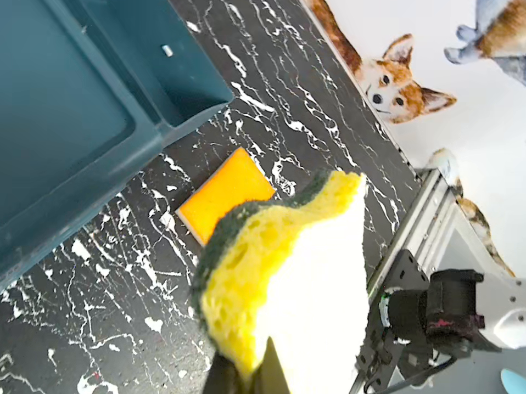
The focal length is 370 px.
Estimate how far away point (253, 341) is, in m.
0.076
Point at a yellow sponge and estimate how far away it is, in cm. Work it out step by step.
Position in the image: (238, 184)
Edge pixels: (186, 226), (259, 169)
Size in pixels = sqrt((259 - 186)^2 + (226 - 169)^2) = 93 px
Actual size: about 11.5 cm
Depth = focal length * actual size / size in pixels = 370 * 11.5 / 93 = 45.8 cm
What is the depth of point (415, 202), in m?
0.658
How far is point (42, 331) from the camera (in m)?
0.318
